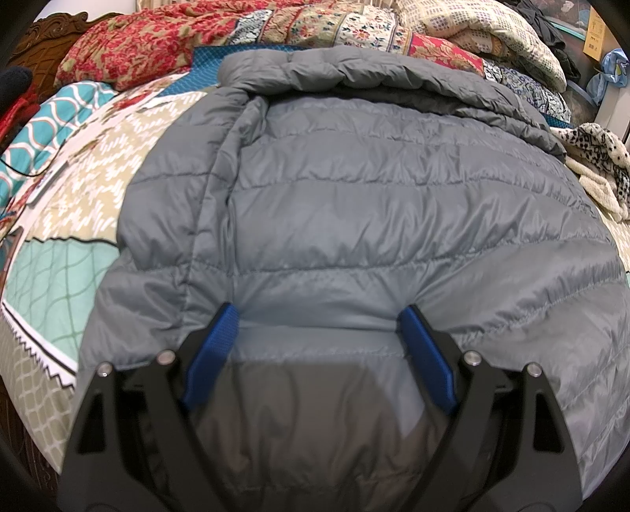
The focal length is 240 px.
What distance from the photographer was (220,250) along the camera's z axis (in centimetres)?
10.1

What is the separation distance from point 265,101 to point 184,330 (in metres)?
0.199

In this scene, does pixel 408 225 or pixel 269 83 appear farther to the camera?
pixel 269 83

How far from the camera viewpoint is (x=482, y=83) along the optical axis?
0.755 feet

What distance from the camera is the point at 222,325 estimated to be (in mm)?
84

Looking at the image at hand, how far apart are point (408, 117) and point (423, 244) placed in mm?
152

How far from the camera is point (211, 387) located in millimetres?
70

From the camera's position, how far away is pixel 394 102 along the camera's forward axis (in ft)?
0.700

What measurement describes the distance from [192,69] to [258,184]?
1.953 ft

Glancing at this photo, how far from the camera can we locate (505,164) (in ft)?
0.499

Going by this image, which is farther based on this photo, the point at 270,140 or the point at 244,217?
the point at 270,140

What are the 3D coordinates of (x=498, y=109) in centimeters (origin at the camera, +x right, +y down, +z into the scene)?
(22.4, -17.6, 20.3)

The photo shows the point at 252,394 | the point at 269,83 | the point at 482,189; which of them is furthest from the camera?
the point at 269,83

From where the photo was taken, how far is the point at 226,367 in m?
0.083

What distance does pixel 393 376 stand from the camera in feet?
0.269

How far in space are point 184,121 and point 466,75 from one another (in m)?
0.376

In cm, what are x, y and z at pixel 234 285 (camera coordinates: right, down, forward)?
(-3.7, 1.5, 10.1)

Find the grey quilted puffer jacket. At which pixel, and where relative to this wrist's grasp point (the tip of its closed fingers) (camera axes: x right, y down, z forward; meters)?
(374, 221), offset (0.026, -0.048, -0.020)
